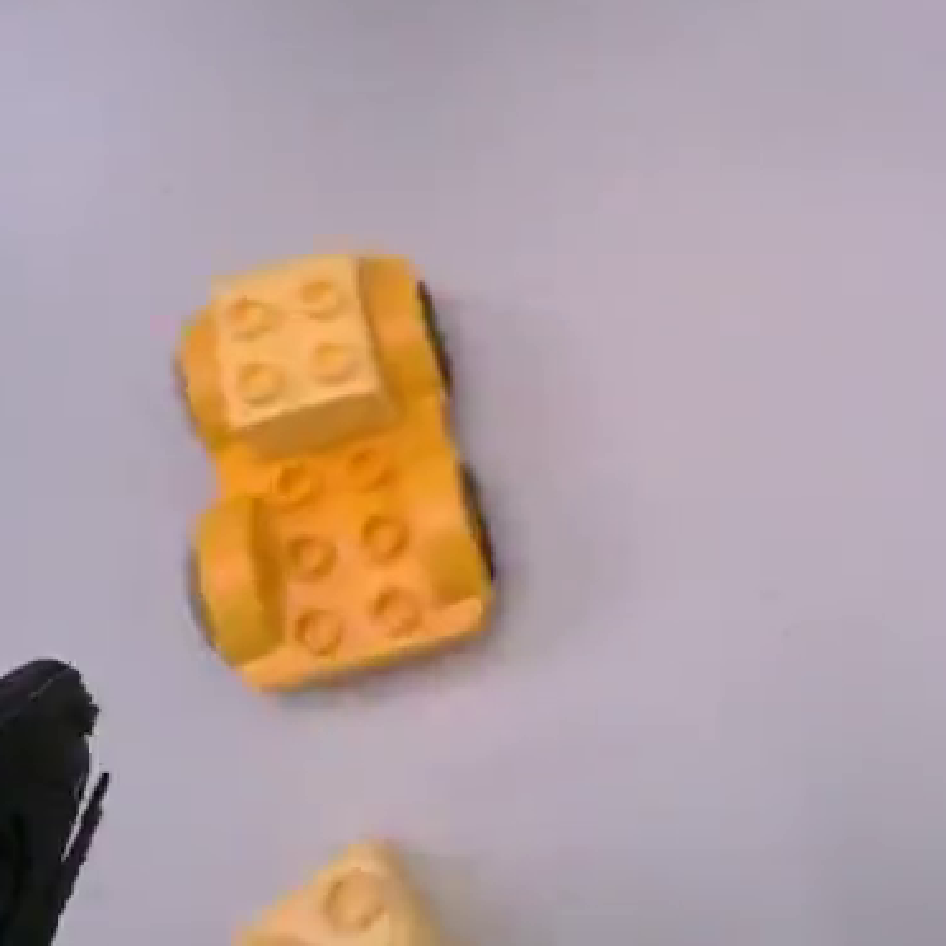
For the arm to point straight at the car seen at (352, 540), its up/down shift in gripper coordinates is 54 mm down.
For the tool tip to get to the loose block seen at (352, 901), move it 38 mm left, 94 mm down and 46 mm forward.
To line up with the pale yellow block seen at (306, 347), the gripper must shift left.
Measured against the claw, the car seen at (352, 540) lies left.
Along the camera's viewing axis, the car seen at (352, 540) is 207 mm out.
